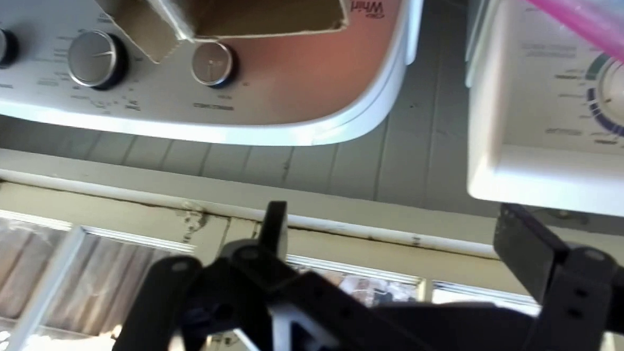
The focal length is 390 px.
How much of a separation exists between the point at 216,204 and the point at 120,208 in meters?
0.204

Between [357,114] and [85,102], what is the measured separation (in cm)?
33.7

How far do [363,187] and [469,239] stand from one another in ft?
0.630

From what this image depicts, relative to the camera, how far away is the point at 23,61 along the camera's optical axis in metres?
0.499

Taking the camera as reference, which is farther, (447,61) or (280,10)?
(447,61)

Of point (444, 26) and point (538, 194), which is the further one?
point (444, 26)

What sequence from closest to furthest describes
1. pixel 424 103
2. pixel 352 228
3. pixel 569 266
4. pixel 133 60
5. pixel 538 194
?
pixel 569 266
pixel 538 194
pixel 133 60
pixel 352 228
pixel 424 103

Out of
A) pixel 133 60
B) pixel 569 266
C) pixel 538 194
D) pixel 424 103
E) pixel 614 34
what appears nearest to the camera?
pixel 569 266

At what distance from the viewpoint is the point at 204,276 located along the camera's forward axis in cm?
11.1

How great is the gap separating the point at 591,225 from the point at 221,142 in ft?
1.765

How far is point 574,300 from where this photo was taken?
8.8 cm

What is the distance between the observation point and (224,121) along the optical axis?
454 mm

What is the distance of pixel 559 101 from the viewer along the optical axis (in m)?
0.370

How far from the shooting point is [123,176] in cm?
70.8

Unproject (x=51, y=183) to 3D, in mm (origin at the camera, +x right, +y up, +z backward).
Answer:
(-496, -15, -747)

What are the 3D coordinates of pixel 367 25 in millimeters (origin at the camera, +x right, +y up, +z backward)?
(60, 163, -421)

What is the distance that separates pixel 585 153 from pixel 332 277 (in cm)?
41.5

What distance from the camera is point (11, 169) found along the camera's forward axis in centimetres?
73.9

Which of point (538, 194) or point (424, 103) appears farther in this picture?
point (424, 103)

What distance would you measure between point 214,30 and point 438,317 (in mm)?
238

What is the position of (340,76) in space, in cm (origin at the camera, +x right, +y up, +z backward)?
(3.1, 10.9, -42.8)

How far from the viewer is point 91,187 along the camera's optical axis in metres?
0.721

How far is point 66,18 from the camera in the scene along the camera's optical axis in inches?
19.25
